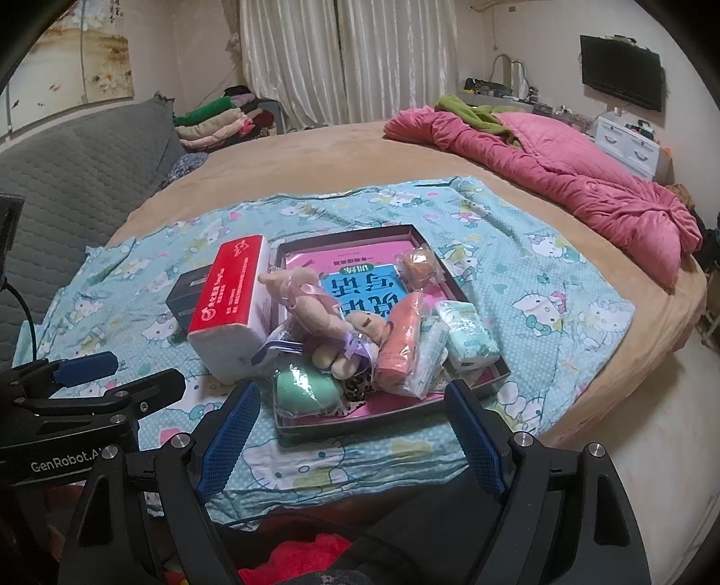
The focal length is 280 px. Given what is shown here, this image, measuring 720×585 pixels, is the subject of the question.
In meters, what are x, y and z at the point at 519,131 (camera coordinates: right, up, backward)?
(0.634, 0.684, -0.772)

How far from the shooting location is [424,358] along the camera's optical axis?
0.23 meters

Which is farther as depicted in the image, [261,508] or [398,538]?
[261,508]

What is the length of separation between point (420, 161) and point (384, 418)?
855mm

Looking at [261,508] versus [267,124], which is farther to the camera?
[267,124]

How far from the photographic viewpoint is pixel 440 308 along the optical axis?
27.8cm

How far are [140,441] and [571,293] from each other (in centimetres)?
62.7

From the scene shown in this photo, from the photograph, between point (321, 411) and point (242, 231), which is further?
point (242, 231)

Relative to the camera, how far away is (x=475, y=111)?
2.896ft

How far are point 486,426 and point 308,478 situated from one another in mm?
204

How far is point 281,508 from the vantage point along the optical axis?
0.22 metres

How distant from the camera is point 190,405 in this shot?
10.67 inches

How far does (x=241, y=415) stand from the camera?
95 millimetres

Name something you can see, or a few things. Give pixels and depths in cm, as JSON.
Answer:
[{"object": "rolled orange cloth", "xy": [403, 333], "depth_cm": 24.8}, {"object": "plush bear", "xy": [315, 306], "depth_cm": 21.9}, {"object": "bagged green sponge", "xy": [306, 392], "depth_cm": 22.7}, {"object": "shallow tray", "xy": [300, 256], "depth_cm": 43.7}, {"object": "wrapped tissue packs", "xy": [468, 335], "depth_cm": 24.9}]

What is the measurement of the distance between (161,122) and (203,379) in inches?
71.23

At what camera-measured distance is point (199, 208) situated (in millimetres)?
710

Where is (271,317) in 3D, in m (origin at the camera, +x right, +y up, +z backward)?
(-0.096, -0.011, -0.311)

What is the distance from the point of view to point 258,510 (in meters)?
0.21
